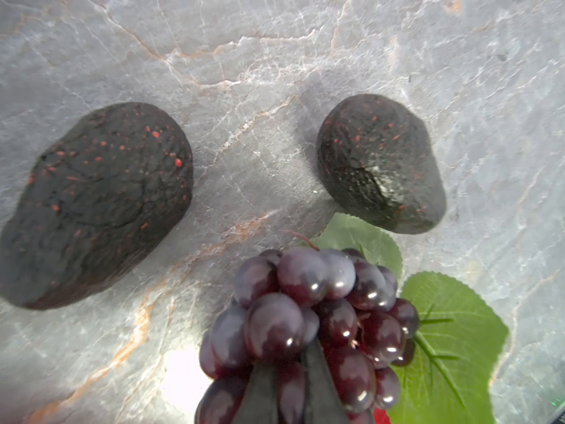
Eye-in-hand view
Looking at the point at (559, 374) and the point at (358, 304), what sits nearer the lens is the point at (358, 304).
The distance between the camera and the point at (107, 116) comes out to 8.8 cm.
The direct distance between the point at (335, 397) and the point at (483, 271) works out to 22.9 cm.
Looking through the camera, the point at (483, 271) is about 21.6 cm away.
Comparing the point at (154, 230) and the point at (335, 397), the more distant object is the point at (154, 230).
The depth of the point at (136, 290) is 13.6 cm.
